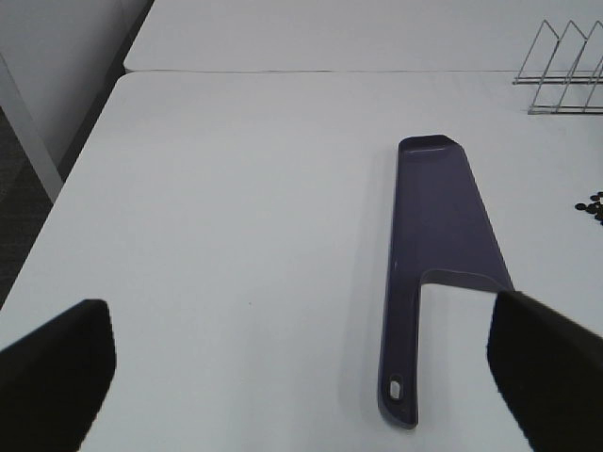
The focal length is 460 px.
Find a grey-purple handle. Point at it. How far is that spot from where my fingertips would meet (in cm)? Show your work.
Where the fingertips would meet: at (299, 327), depth ≈ 12.1 cm
Grey-purple handle: at (445, 244), depth ≈ 47.3 cm
Forward = object depth − fingertip depth = 47.3 − 12.1 = 35.2 cm
Right of the fingertips ≈ 14.7 cm
Down from the fingertips ≈ 0.8 cm
Distance = √(forward² + right² + down²) = √(35.2² + 14.7² + 0.8²) = 38.2 cm
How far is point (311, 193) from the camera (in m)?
0.53
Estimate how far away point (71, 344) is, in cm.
10.0
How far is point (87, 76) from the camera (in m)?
0.72
